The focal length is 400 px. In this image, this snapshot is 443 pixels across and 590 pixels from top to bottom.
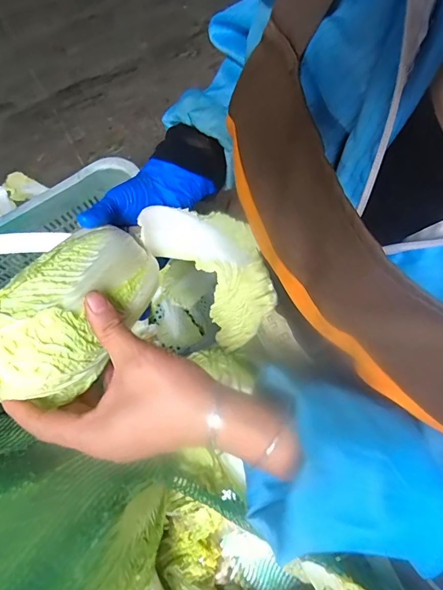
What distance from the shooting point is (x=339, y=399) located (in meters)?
0.25

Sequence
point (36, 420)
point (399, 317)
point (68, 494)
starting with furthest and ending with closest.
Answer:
point (68, 494), point (36, 420), point (399, 317)

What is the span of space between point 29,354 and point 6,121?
174.4 centimetres

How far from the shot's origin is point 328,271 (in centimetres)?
21.4

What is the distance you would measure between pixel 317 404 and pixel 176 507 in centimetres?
32.9

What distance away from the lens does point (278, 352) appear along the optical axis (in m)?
0.34

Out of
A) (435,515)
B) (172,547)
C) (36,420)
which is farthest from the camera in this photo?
(172,547)

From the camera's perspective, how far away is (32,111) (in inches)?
64.06

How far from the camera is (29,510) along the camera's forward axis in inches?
13.20

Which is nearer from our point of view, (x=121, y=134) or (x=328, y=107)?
(x=328, y=107)

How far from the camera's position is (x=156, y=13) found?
1.66 metres

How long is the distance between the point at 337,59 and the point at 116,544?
1.301 ft

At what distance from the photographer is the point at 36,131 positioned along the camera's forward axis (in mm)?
1508

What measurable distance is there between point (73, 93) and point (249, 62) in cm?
164.4

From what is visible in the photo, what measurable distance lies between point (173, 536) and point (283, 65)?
0.49 metres

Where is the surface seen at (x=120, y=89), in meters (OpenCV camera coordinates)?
(-0.402, -0.817, 1.575)

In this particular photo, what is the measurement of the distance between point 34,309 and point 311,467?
0.18 meters

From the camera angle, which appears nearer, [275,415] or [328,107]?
[328,107]

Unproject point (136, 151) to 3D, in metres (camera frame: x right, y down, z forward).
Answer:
(-0.307, -0.518, 1.432)

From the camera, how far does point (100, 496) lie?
1.197 feet

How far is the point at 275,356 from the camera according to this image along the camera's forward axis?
33.7 cm

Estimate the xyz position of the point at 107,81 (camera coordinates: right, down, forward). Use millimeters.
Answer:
(-461, -861, 1594)

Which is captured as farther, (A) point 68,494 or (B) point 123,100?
(B) point 123,100
